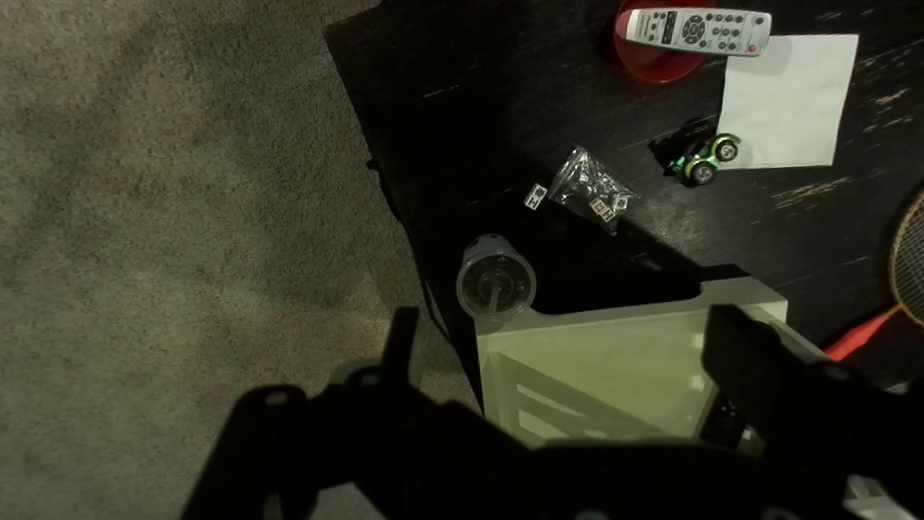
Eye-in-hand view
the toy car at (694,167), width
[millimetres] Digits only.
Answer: 47
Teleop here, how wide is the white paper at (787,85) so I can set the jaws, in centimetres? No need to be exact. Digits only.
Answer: 17
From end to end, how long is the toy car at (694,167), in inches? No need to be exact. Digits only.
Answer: 3
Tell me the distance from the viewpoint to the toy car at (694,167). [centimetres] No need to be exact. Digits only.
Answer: 67
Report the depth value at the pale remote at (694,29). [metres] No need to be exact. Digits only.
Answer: 0.61
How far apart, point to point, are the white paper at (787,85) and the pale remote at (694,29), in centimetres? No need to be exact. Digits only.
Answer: 18
